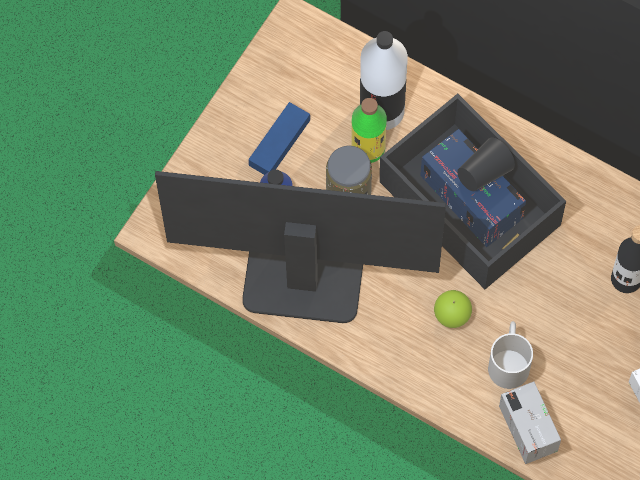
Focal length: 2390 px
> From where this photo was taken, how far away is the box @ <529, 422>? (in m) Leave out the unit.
4.38
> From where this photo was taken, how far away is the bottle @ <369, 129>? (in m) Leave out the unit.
4.52
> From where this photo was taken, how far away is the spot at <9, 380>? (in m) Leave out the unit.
5.35
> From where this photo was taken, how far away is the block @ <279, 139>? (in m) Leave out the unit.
4.64
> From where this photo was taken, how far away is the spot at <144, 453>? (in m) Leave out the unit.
5.28
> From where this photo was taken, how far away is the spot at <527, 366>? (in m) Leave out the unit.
4.40
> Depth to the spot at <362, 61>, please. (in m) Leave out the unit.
4.48
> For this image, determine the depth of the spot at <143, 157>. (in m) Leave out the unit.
5.55
